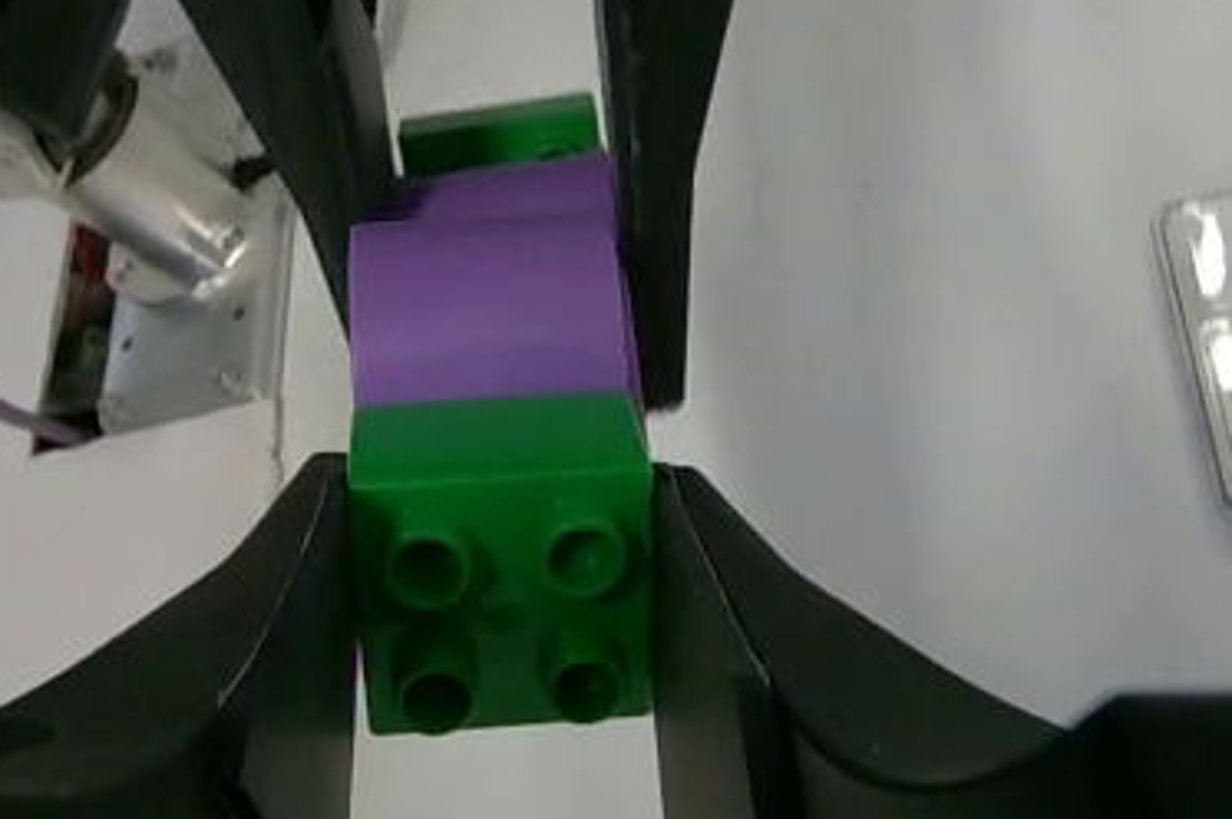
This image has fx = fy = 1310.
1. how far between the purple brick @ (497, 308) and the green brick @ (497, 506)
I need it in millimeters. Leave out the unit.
28
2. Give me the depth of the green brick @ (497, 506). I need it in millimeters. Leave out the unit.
134
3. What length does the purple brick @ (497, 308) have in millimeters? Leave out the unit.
32
